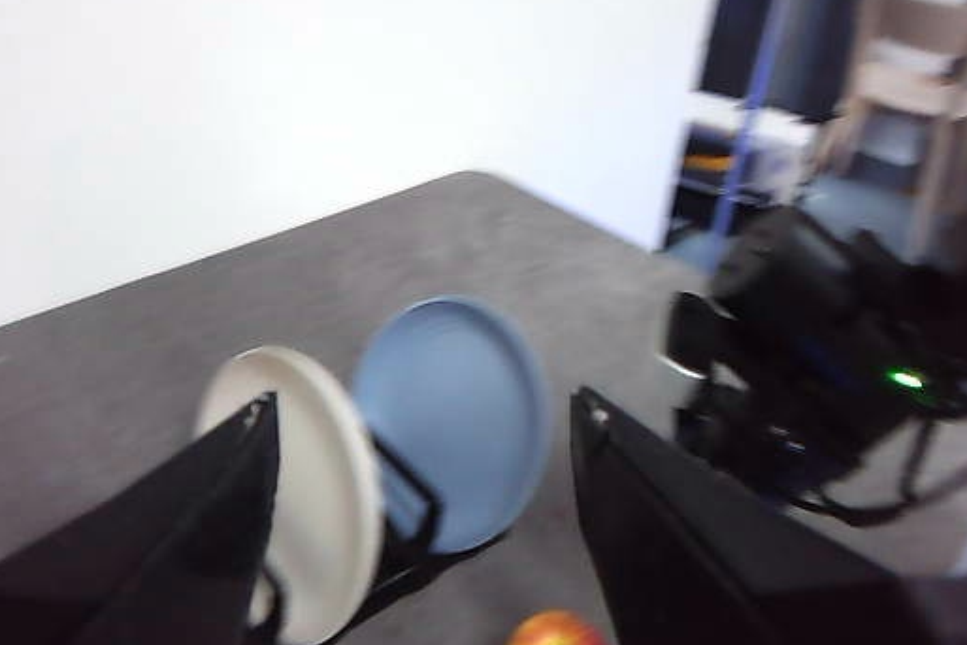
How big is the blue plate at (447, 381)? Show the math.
Actual span: about 19.1 cm
Opposite edges: (407, 310), (518, 514)
Span in pixels = sqrt((518 - 407)^2 + (514 - 310)^2) = 232 px
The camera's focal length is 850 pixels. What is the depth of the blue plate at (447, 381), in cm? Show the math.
Depth = focal length * actual span / span in pixels = 850 * 19.1 / 232 = 70.0 cm
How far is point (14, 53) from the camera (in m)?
0.781
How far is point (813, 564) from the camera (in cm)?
8.1
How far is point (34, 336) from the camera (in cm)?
87.9
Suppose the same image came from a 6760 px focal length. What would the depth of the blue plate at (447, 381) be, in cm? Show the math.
Depth = focal length * actual span / span in pixels = 6760 * 19.1 / 232 = 556.5 cm
